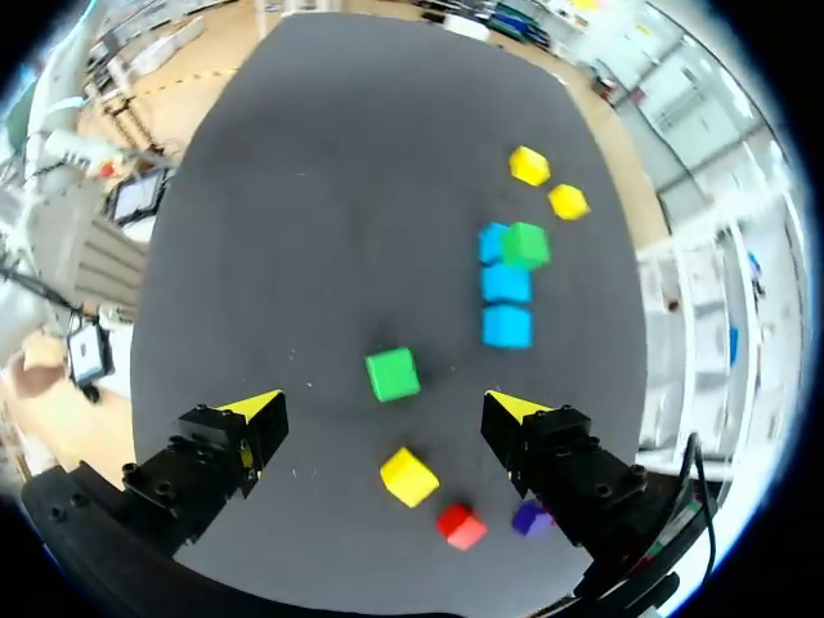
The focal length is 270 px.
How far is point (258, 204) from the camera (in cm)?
21.6
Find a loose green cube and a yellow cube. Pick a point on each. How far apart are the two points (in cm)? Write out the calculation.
Loose green cube: at (390, 374), depth: about 18.1 cm
Yellow cube: at (408, 474), depth: about 16.7 cm
Gap across the image: about 7.6 cm
Depth gap = 18.1 - 16.7 = 1.4 cm
Distance = sqrt(gap across the image^2 + depth gap^2) = sqrt(7.6^2 + 1.4^2) = 7.7 cm
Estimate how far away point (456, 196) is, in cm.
25.6
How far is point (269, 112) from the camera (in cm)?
23.8
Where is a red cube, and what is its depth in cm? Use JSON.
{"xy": [461, 523], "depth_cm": 16.9}
